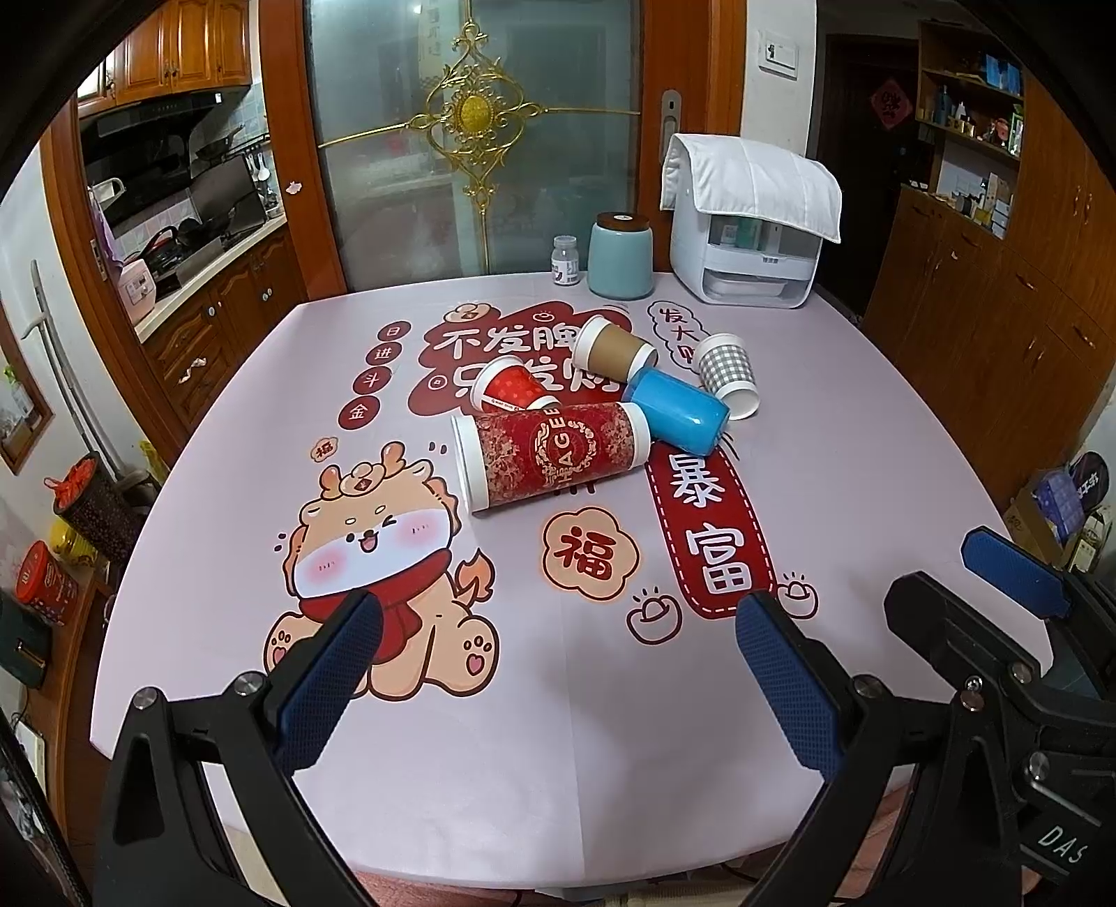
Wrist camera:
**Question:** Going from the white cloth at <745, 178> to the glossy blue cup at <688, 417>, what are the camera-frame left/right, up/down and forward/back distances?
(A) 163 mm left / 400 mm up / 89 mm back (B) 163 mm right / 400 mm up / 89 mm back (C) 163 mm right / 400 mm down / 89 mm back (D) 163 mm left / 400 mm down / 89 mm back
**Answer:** D

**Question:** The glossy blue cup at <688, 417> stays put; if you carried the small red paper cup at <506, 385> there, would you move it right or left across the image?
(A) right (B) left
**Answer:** A

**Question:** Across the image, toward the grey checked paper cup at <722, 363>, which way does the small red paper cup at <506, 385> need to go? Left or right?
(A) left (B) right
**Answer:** B

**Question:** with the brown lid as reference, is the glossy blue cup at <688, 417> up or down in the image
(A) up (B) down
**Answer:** B

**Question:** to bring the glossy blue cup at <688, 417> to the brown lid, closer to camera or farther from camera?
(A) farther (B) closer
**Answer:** A

